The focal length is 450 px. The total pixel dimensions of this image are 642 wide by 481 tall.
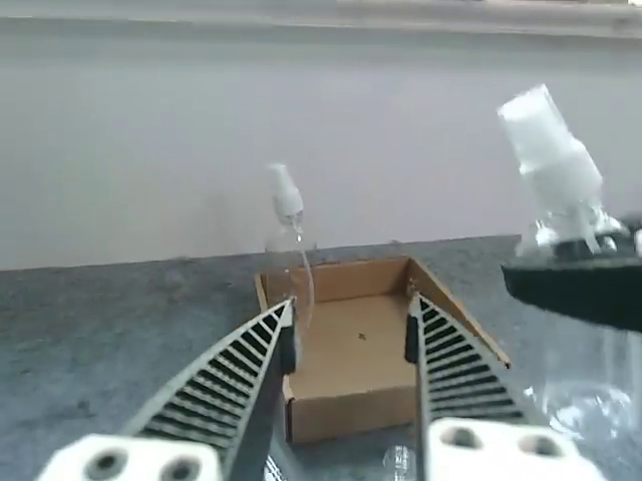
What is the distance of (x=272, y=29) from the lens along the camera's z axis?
422 mm

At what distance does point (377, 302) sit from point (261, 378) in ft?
1.062

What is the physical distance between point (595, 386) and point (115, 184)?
17.74 inches

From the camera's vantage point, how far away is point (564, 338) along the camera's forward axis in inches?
14.87

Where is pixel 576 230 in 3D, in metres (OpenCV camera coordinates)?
(0.092, -0.004, 0.163)

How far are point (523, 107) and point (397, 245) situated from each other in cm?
37.7

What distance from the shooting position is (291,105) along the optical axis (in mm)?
453

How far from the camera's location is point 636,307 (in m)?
0.126

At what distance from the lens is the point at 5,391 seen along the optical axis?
1.056 feet

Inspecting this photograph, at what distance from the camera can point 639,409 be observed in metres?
0.311

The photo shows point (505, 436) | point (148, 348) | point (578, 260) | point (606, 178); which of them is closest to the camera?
point (505, 436)

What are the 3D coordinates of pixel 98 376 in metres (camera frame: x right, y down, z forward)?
(-0.164, 0.100, 0.336)

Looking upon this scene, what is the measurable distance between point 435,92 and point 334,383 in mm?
321

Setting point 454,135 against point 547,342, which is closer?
point 547,342

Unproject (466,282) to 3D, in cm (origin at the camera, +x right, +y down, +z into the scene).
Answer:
(14.5, 4.1, 45.3)

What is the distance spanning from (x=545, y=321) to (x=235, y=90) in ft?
1.161

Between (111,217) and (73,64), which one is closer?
(73,64)

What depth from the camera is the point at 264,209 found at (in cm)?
49.4

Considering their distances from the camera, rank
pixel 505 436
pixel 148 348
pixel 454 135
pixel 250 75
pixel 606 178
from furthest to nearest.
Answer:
pixel 606 178 > pixel 454 135 > pixel 250 75 > pixel 148 348 > pixel 505 436

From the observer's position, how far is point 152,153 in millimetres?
445

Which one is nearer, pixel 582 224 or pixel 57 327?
pixel 582 224

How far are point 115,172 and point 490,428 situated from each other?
17.53 inches

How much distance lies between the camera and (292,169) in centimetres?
48.2
